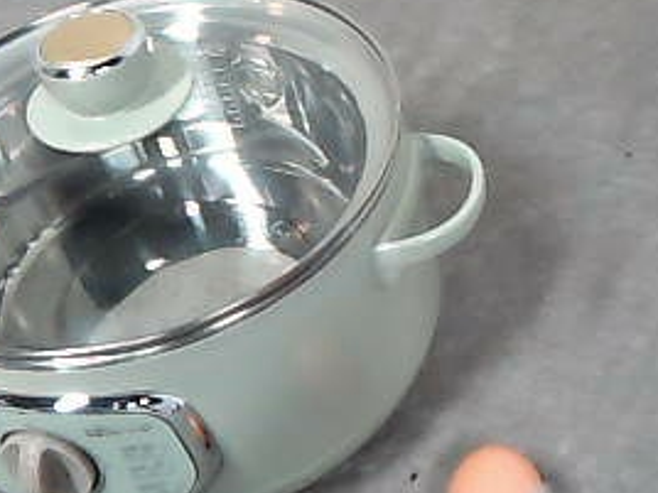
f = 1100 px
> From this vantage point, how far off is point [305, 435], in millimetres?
The camera is 457 millimetres from point [305, 435].
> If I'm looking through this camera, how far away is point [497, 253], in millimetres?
Looks like 585 millimetres.
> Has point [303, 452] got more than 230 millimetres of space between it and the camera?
yes
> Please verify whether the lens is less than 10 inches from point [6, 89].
no
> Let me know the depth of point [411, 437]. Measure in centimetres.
Estimated at 51.5 centimetres.
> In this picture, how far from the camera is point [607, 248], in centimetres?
About 57.3 centimetres.
